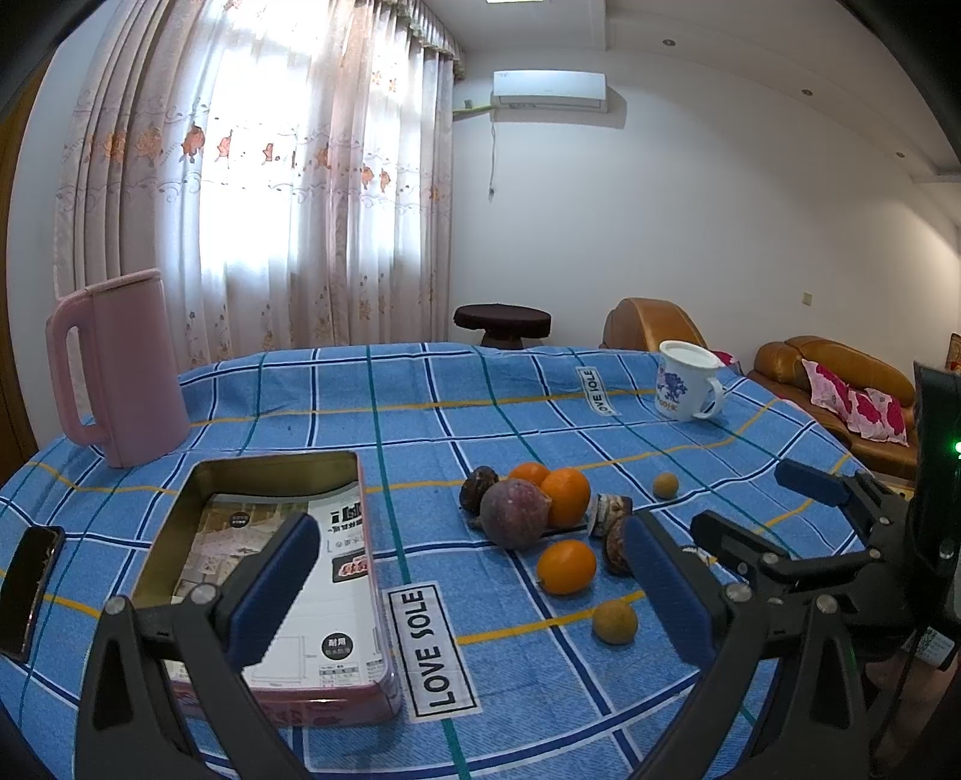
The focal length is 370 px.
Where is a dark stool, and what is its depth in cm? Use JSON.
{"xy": [505, 323], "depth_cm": 210.6}
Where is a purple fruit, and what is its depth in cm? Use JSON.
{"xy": [515, 507], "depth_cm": 23.8}
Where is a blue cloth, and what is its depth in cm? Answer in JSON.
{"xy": [572, 705], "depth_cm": 13.9}
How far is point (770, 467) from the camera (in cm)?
34.3
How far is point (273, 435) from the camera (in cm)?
38.2
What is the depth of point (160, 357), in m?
0.31
